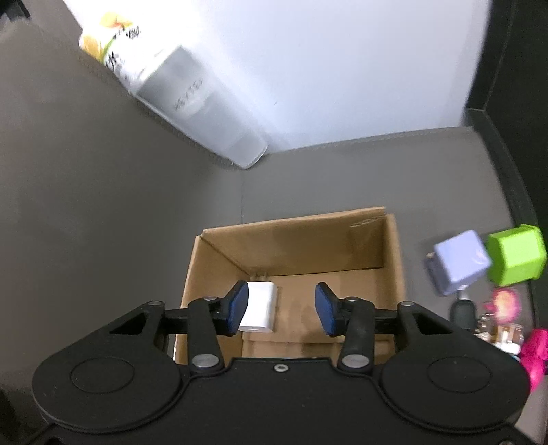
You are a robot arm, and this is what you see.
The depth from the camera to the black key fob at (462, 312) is 18 cm.
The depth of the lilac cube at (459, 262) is 17 cm.
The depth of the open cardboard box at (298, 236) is 19 cm.
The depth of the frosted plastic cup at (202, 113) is 25 cm.
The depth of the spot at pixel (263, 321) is 20 cm.
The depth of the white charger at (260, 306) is 21 cm.
